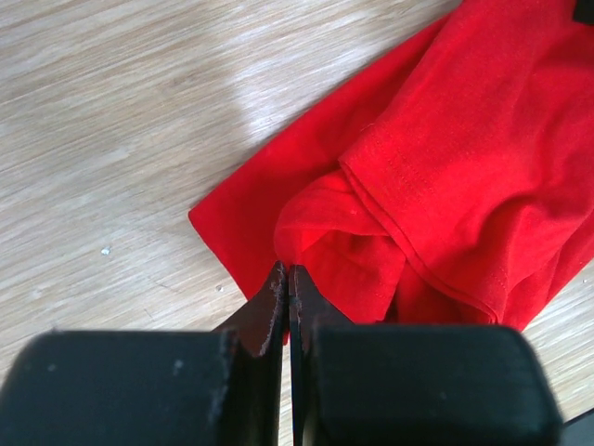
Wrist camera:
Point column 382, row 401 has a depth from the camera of 0.03 m.
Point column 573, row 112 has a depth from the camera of 0.19 m.
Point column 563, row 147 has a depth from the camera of 0.19 m.
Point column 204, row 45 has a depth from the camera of 0.16 m.
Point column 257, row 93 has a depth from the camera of 0.17 m.
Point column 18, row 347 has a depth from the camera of 0.18 m.
